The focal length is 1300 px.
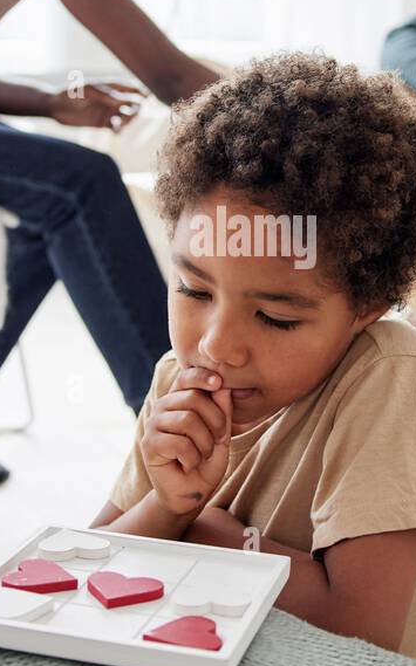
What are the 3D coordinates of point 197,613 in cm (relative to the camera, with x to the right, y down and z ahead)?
(-1, 16, 75)

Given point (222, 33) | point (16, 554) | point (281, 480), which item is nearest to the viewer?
point (16, 554)

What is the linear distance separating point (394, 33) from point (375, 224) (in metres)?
2.17

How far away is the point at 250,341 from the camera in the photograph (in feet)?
2.97

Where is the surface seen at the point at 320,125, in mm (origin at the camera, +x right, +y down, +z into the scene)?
(78, -144, 894)

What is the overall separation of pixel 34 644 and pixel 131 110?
4.50 feet

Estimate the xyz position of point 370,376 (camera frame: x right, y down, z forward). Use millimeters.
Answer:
(116, 31, 916)

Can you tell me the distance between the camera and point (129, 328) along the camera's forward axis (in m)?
1.90

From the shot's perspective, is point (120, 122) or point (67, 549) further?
point (120, 122)

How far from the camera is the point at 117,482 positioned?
1.03 m

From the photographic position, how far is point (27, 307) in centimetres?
212

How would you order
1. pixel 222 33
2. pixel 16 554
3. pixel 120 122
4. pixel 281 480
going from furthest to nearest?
pixel 222 33, pixel 120 122, pixel 281 480, pixel 16 554

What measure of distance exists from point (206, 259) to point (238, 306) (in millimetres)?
41

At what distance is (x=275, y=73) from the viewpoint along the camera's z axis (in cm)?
94

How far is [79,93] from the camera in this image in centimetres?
196

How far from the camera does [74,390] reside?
2.71 meters

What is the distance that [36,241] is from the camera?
205cm

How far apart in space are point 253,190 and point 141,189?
4.06 feet

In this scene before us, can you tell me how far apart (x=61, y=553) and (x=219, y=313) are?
0.20 m

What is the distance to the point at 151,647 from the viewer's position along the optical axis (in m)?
0.69

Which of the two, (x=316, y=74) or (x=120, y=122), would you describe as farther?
(x=120, y=122)

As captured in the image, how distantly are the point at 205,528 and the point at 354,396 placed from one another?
0.16 meters
